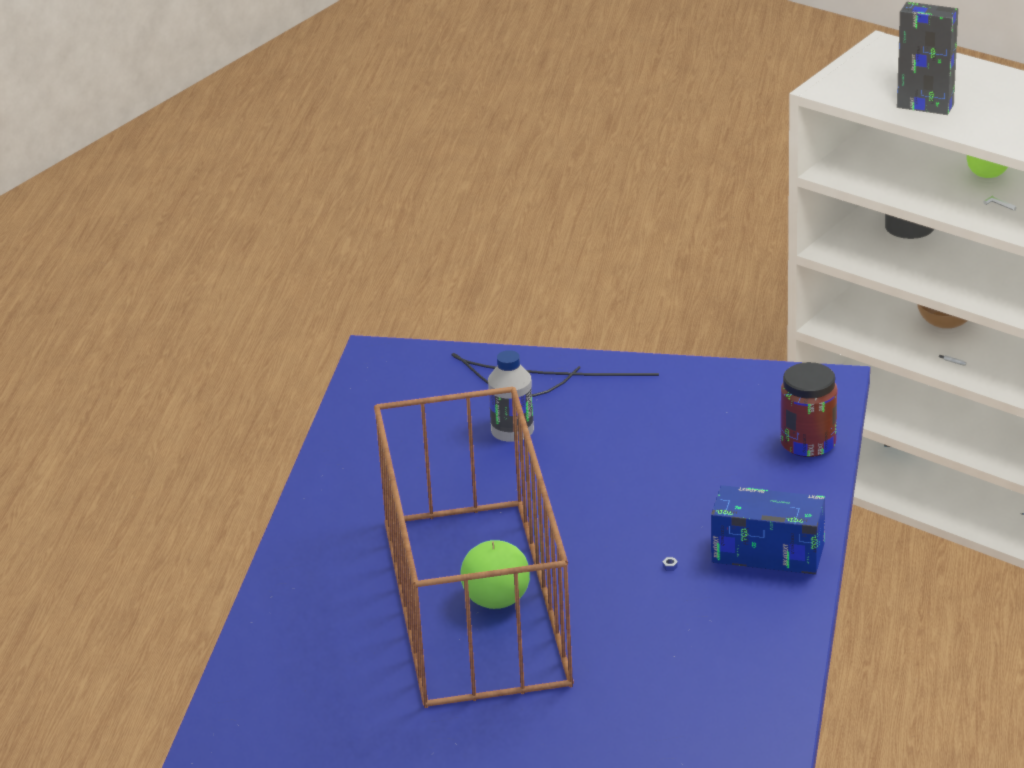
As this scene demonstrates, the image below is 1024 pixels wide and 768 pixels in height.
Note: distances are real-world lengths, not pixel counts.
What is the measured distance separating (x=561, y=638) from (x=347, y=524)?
1.309 feet

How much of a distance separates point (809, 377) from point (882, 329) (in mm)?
1440

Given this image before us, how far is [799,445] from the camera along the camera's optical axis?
139.10 inches

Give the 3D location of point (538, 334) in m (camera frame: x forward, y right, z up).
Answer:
(5.585, 0.054, 0.101)

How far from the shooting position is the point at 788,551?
10.923 feet

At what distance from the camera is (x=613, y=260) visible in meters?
5.815

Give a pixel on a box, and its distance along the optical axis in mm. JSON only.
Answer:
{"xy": [768, 529], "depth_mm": 3319}

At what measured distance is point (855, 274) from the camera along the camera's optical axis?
4.777 m

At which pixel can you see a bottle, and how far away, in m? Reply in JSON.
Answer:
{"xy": [503, 402], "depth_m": 3.577}

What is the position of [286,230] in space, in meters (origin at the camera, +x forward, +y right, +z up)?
(5.990, -0.495, 0.337)

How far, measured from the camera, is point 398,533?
3251 millimetres

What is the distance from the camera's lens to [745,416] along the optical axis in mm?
3632

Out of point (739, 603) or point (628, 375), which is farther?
point (628, 375)

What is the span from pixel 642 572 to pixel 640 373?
44.0 centimetres

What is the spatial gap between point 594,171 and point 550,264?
1.349ft

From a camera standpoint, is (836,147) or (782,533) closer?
(782,533)

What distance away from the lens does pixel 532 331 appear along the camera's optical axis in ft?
18.358

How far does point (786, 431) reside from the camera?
3.537 m

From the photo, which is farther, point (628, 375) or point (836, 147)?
point (836, 147)
